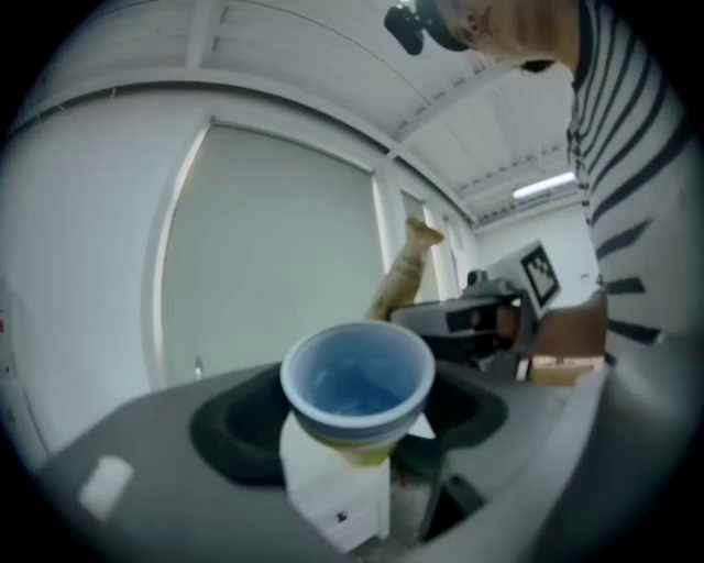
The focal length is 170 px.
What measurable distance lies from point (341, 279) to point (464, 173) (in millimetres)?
2375

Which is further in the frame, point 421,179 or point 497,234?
point 497,234

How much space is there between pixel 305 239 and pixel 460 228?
9.042 feet

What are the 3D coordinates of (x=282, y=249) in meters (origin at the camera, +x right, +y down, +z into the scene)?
(-0.424, -0.191, 0.932)

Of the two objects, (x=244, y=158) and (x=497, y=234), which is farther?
(x=497, y=234)

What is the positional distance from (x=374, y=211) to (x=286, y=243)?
0.925 metres

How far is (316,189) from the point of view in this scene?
1148mm

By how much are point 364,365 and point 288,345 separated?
2.970ft

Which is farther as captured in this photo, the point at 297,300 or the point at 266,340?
the point at 297,300

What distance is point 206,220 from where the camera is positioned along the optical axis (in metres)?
0.685

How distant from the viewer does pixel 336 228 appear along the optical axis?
3.933 ft

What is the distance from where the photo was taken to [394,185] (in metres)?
1.495

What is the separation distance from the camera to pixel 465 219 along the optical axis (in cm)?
298.2

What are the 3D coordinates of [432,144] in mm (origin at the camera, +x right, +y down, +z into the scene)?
(890, -1538, 1447)

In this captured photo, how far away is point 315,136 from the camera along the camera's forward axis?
3.547 feet

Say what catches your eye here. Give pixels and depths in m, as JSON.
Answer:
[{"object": "cup", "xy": [358, 378], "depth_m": 0.089}]

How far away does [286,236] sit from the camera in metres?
0.961

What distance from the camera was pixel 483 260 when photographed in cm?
315.0
